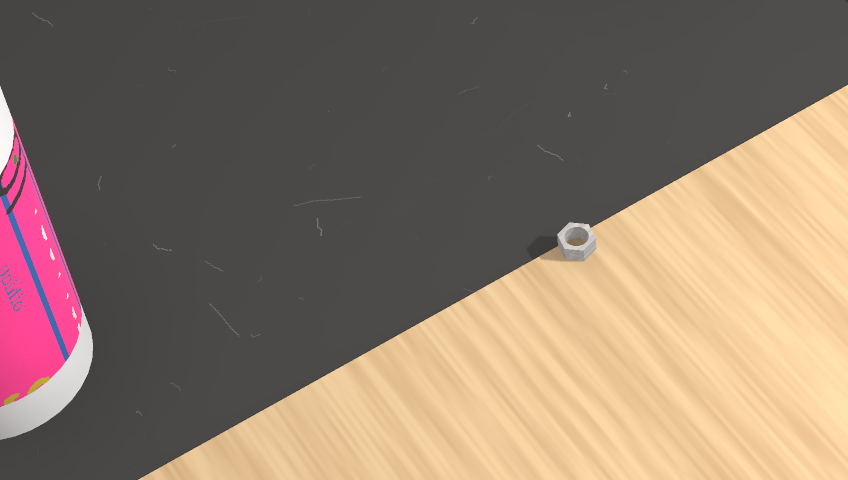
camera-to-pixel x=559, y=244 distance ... 60.0 cm
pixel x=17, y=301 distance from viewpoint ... 54.6 cm
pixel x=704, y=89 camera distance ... 63.7 cm
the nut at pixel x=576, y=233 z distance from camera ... 60.3 cm
